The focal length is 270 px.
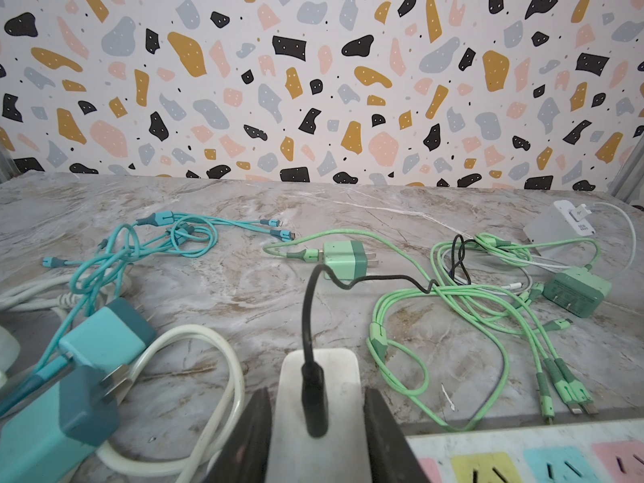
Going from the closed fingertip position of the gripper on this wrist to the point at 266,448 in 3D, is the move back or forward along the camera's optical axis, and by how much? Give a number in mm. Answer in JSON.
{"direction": "back", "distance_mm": 18}

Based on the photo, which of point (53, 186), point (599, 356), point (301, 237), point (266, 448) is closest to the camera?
point (266, 448)

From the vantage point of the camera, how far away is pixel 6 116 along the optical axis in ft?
1.54

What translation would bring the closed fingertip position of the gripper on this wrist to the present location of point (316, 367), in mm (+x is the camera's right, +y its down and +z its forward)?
(-2, -16, -9)

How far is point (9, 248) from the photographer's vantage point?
1.022ft

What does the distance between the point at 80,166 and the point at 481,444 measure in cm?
70.6

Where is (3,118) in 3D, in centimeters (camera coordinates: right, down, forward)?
(-55.1, -19.9, 47.1)

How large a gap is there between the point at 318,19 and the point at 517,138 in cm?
41.0

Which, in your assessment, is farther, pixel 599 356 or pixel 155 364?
pixel 599 356

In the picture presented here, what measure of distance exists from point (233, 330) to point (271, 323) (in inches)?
1.34

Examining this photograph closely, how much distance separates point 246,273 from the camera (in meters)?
0.30

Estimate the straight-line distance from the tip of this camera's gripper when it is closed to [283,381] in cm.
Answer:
1.5

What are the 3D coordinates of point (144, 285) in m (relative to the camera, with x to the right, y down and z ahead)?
(-0.183, 0.043, 0.277)

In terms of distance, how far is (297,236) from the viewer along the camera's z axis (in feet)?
1.20

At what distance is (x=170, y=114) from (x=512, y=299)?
0.58 metres

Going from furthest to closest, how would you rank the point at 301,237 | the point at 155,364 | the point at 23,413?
1. the point at 301,237
2. the point at 155,364
3. the point at 23,413

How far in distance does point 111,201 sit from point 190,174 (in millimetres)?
152

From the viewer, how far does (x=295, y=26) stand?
0.43 metres

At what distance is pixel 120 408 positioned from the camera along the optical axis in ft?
0.60

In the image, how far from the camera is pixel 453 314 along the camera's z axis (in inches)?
10.61

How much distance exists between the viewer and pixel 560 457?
148 mm

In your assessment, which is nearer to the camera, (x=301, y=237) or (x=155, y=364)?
(x=155, y=364)

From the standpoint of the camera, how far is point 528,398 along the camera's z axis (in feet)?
0.67

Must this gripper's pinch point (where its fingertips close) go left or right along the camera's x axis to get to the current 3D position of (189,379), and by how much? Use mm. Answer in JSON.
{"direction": "left", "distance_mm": 101}

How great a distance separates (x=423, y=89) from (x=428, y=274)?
32.7 centimetres

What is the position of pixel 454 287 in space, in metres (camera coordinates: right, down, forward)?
(0.134, 0.044, 0.273)

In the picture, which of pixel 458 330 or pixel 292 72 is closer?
pixel 458 330
